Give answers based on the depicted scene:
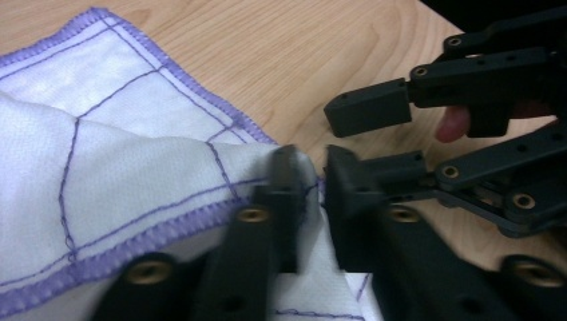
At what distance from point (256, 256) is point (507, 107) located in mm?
146

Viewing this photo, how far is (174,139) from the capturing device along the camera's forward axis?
9.2cm

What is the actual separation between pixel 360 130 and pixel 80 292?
13.2cm

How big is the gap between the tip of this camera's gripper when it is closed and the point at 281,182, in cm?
3.7

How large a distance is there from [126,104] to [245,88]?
59 millimetres

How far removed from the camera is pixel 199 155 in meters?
0.09

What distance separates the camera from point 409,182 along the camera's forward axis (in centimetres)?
11.4

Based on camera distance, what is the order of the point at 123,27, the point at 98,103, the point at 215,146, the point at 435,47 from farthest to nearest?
1. the point at 435,47
2. the point at 123,27
3. the point at 98,103
4. the point at 215,146

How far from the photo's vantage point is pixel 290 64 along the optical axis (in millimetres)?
179

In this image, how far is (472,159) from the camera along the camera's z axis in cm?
10.2

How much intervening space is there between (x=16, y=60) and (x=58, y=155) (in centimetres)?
7.9

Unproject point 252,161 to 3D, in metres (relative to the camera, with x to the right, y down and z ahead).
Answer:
(-0.010, 0.000, 0.095)

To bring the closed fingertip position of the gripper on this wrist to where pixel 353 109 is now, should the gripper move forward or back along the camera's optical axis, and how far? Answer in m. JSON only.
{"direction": "forward", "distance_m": 0.032}

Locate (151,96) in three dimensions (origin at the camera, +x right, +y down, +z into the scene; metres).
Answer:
(-0.063, -0.030, 0.138)

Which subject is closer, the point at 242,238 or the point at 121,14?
the point at 242,238

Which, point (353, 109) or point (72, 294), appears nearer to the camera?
point (72, 294)

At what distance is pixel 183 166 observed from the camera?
3.42 inches

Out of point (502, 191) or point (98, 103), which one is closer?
point (502, 191)

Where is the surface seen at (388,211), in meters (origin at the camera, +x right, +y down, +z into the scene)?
(0.025, 0.012, 0.070)

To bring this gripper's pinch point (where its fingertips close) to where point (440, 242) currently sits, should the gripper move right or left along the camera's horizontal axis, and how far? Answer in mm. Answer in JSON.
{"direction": "right", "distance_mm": 22}

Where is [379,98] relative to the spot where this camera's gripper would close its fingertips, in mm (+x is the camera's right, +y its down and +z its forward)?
(36, -38, 26)

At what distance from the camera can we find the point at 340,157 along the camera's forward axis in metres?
0.09

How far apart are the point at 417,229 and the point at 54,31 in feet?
0.59

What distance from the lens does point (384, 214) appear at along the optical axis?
0.227 ft

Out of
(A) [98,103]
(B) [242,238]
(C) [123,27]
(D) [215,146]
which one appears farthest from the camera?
(C) [123,27]

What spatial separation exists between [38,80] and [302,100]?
125 mm

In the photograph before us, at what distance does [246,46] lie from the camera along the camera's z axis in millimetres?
176
